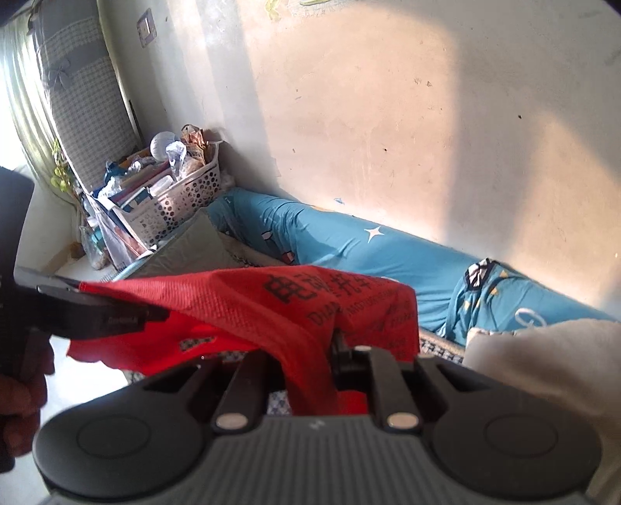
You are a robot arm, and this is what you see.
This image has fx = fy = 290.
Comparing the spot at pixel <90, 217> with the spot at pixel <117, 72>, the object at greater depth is the spot at pixel <90, 217>.
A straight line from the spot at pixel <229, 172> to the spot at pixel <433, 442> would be 105.6 centimeters long.
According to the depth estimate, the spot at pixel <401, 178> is 57.4 centimeters from the camera.
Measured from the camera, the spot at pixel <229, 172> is 97.6 centimeters away.
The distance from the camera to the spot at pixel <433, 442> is 4.9 centimeters.
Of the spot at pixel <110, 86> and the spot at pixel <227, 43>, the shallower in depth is the spot at pixel <227, 43>.
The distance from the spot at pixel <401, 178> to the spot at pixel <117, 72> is 167.9 centimeters.
